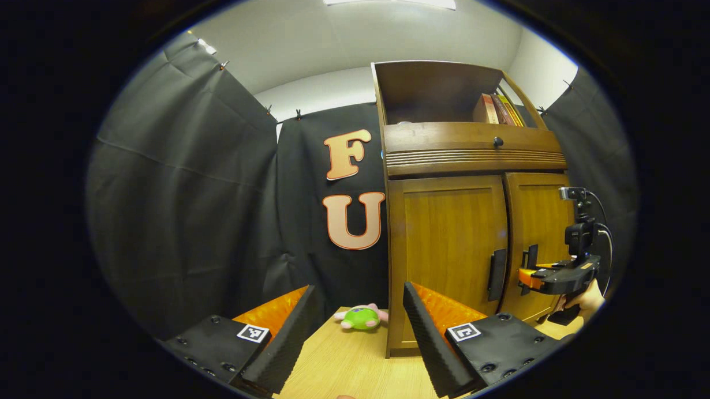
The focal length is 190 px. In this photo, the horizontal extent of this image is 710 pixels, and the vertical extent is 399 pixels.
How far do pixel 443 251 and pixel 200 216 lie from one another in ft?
2.394

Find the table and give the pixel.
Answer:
(347, 368)

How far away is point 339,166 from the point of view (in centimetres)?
100.4

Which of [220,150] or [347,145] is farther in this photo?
[347,145]

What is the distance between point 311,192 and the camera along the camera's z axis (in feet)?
3.380

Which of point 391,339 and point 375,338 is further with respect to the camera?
point 375,338

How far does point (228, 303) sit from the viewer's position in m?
0.479

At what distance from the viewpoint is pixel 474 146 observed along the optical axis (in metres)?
0.364

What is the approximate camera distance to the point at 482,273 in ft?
1.065

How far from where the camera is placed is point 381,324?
0.604 meters

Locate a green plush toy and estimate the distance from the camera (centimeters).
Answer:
[361, 317], 59.1 centimeters

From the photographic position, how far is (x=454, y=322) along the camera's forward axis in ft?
0.239

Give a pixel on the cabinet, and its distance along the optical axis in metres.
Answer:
(451, 234), 0.356 metres

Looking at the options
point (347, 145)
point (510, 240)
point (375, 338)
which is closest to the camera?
point (510, 240)

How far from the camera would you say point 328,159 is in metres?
1.033

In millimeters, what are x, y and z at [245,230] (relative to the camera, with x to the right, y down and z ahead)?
(-487, 153, 703)

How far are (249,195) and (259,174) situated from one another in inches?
6.19

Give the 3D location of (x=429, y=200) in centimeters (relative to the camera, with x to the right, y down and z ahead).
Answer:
(16.2, 0.3, 38.0)

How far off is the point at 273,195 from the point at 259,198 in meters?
0.110

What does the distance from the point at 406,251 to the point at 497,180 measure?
0.973ft
